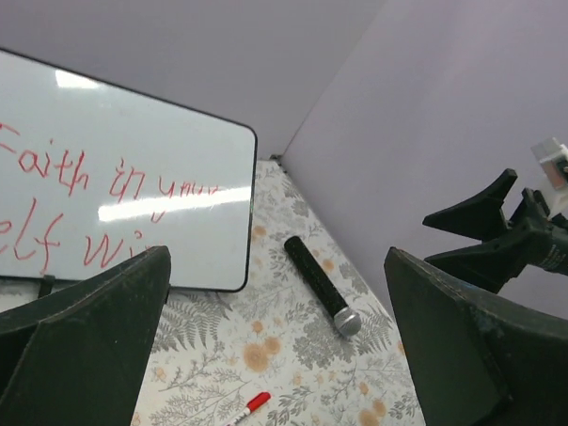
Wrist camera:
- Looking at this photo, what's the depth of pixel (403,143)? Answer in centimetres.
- It's 83.4 cm away.
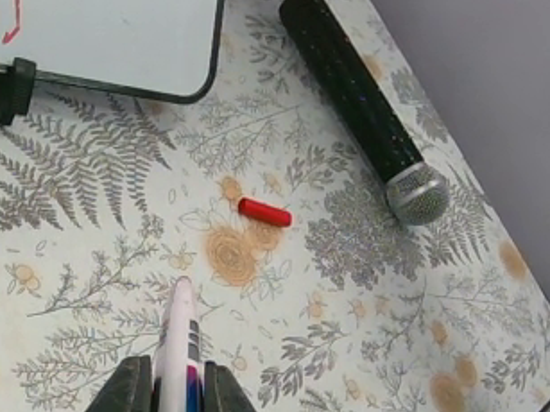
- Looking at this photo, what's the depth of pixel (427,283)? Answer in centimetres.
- It's 61.9 cm away.
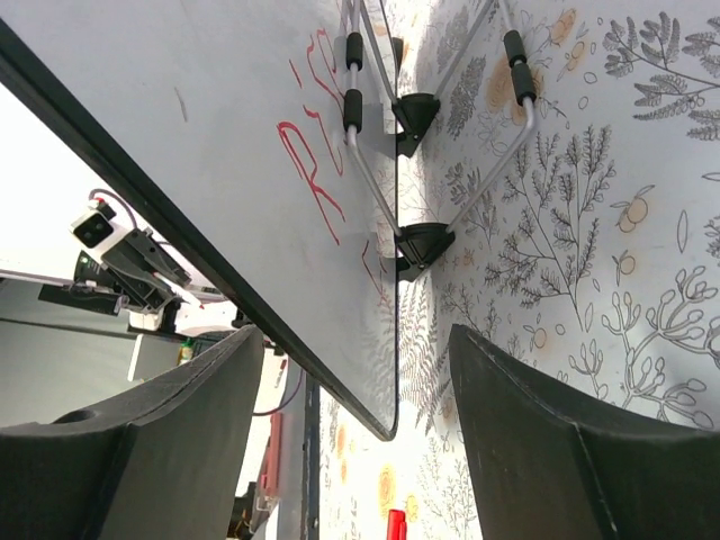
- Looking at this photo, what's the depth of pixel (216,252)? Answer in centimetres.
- It's 11.4 cm away.
